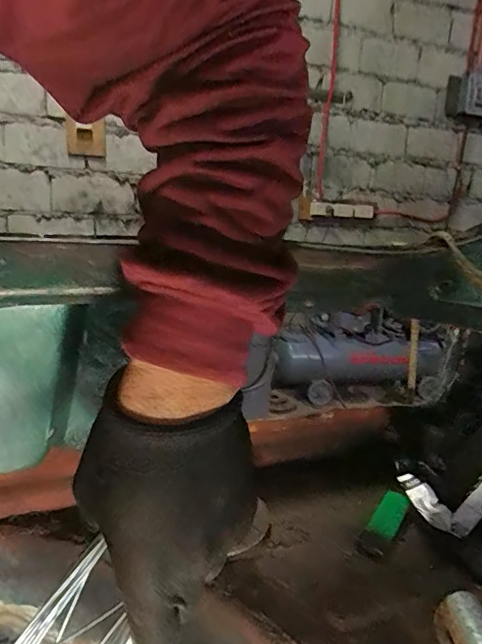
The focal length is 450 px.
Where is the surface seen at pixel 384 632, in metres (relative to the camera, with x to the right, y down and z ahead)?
(0.095, 0.207, 0.303)

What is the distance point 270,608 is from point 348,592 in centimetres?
6.1

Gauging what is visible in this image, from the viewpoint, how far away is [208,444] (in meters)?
0.233

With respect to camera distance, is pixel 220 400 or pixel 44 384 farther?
pixel 44 384

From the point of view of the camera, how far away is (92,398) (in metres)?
0.391

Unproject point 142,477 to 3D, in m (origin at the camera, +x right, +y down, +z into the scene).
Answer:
(-0.047, 0.073, 0.215)

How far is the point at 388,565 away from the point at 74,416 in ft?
0.930

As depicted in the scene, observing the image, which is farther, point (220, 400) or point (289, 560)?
point (289, 560)

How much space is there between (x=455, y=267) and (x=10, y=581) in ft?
1.452

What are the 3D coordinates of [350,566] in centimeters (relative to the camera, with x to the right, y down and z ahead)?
(8.7, 19.3, 36.0)

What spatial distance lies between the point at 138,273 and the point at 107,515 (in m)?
0.120

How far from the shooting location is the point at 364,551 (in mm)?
374

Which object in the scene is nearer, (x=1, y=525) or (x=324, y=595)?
(x=324, y=595)

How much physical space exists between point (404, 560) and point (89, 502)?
0.265 metres

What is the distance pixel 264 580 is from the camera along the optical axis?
34.0 cm

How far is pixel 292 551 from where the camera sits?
371mm

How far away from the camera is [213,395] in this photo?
0.771 feet

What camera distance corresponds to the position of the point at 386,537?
0.386m

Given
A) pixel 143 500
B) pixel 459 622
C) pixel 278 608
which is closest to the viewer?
pixel 143 500

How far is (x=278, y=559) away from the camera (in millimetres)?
362

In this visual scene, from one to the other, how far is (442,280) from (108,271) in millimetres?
268

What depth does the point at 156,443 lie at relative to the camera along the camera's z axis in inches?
8.53

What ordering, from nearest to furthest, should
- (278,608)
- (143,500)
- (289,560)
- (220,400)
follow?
(143,500)
(220,400)
(278,608)
(289,560)
